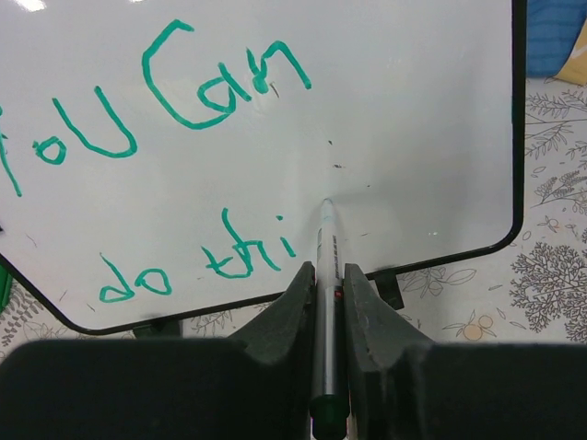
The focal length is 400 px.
Query: distance from camera to the spot at pixel (415, 50) (cm)?
Result: 17.0 cm.
Query: what is distance of the spot at pixel (104, 51) to the camera
Give it in cm.
Result: 17.6 cm.
Query: What depth would a depth sensor at the camera report for the spot at pixel (581, 287) (cm)?
Result: 23.4 cm.
